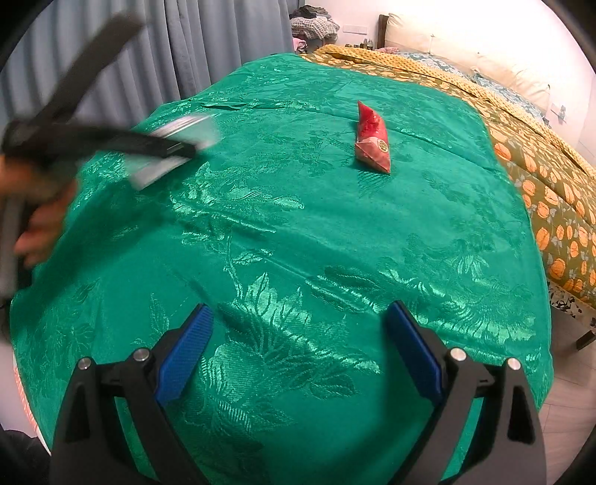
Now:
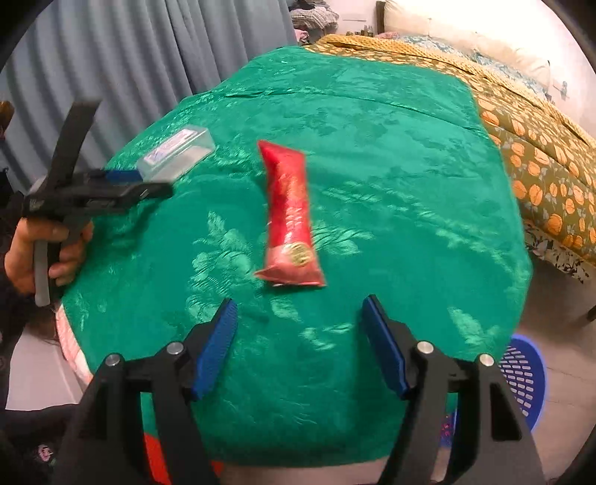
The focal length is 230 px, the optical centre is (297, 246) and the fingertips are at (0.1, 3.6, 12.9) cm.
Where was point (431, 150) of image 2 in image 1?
[454, 203]
